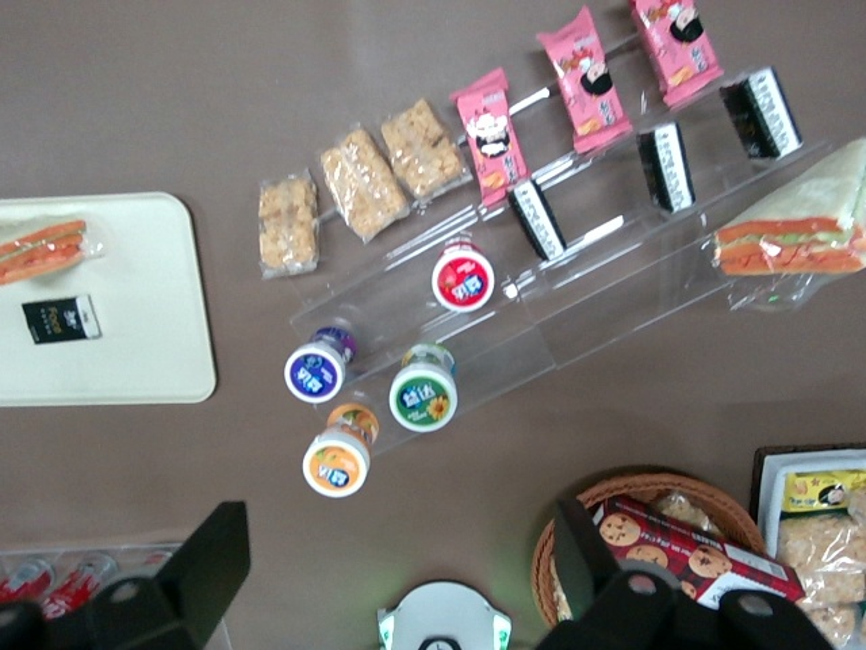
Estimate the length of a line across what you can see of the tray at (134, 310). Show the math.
Physical size ≈ 27.3 cm
Opposite edges: (104, 195), (108, 403)
Size in pixels = √((108 - 104)² + (403 - 195)²) = 208 px
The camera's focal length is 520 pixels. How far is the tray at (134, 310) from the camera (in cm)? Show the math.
Depth = focal length × physical size / size in pixels = 520 × 27.3 / 208 = 68.2 cm
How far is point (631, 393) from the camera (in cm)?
65.6
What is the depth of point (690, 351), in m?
0.64
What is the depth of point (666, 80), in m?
0.51
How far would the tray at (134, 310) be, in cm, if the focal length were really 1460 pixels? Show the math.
Depth = focal length × physical size / size in pixels = 1460 × 27.3 / 208 = 191.6 cm
